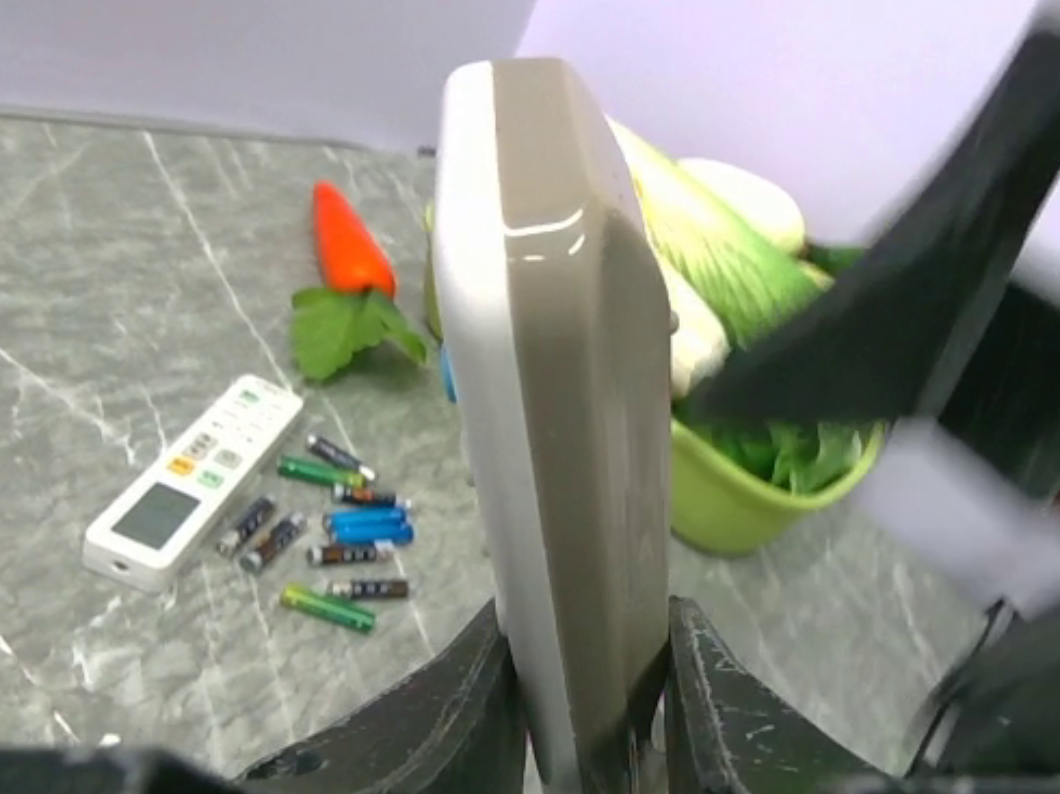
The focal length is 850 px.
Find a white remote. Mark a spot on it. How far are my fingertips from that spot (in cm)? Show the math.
Where the fingertips would meet: pixel (606, 614), depth: about 14.9 cm
White remote: pixel (154, 524), depth: about 36.6 cm
Ahead = object depth - fingertip depth = 36.6 - 14.9 = 21.7 cm
Right of the fingertips: about -20.5 cm
Down from the fingertips: about -1.3 cm
Distance = sqrt(ahead^2 + right^2 + down^2) = sqrt(21.7^2 + (-20.5)^2 + (-1.3)^2) = 29.9 cm
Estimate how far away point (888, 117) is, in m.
0.692
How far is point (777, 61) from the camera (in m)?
0.726
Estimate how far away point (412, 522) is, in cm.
47.1
